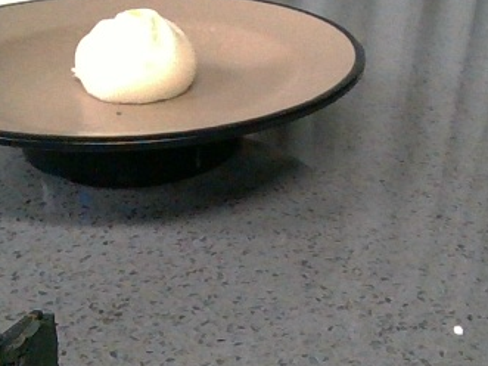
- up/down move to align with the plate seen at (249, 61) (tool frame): down 0.027 m
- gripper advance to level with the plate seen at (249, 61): 0.243 m
